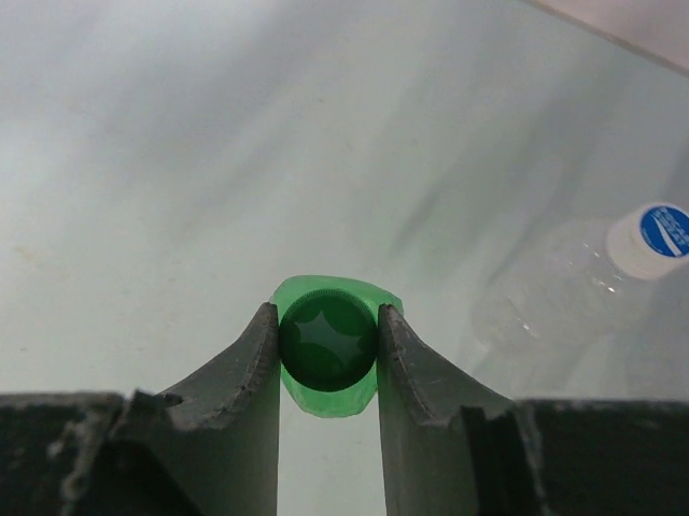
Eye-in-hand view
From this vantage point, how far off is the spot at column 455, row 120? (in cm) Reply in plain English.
It's about 47.6 centimeters away.

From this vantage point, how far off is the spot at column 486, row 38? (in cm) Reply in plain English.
It's about 51.7 centimeters away.

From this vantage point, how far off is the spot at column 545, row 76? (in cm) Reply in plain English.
It's about 50.1 centimeters away.

